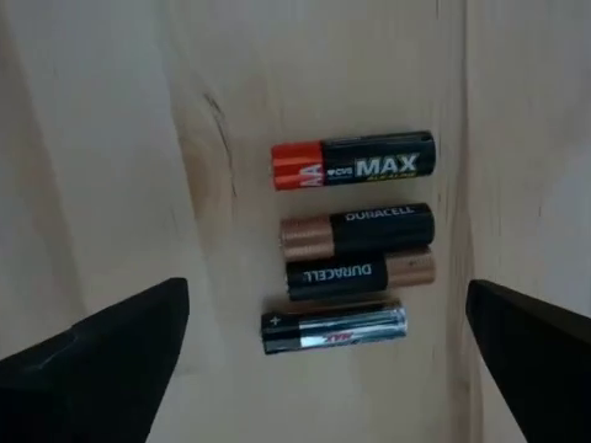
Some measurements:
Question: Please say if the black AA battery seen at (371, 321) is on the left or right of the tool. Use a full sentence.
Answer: Measured against the claw, the black AA battery seen at (371, 321) lies right.

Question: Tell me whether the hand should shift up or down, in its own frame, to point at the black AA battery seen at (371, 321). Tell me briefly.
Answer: It's down in the gripper's frame.

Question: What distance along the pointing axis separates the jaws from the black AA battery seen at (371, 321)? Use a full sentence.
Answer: The black AA battery seen at (371, 321) lies ahead of the gripper tips, along the gripper axis, by 2.0 cm.

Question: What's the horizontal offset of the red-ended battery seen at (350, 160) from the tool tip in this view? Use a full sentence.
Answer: The left/right displacement of the red-ended battery seen at (350, 160) relative to the tool tip is 0.7 cm right.

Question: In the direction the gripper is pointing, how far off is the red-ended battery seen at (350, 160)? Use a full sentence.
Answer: Moving straight along its axis, the tool tip reaches the level of the red-ended battery seen at (350, 160) after 2.2 cm.

